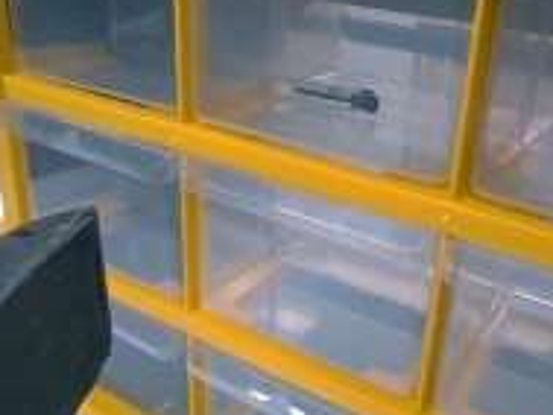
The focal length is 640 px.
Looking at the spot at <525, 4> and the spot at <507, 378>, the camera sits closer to the spot at <525, 4>.
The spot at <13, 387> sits 3.0 inches from the camera.
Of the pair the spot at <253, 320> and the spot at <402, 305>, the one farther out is the spot at <253, 320>.
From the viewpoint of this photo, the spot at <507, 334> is 8.7 inches away.
